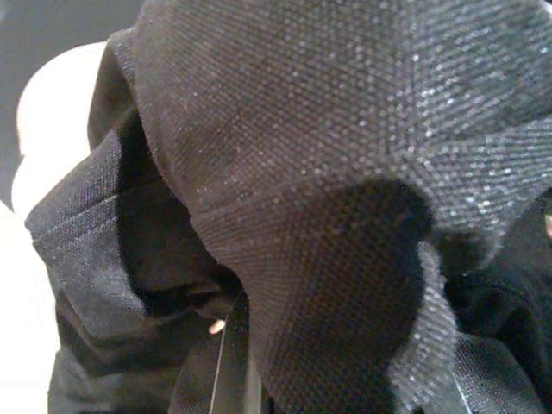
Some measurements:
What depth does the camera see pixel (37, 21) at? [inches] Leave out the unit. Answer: 9.9
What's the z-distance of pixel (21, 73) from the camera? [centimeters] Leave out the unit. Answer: 27.9
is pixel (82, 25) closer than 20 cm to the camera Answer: Nope
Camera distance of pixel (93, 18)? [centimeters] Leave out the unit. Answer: 24.7
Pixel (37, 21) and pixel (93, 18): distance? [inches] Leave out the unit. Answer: 1.8
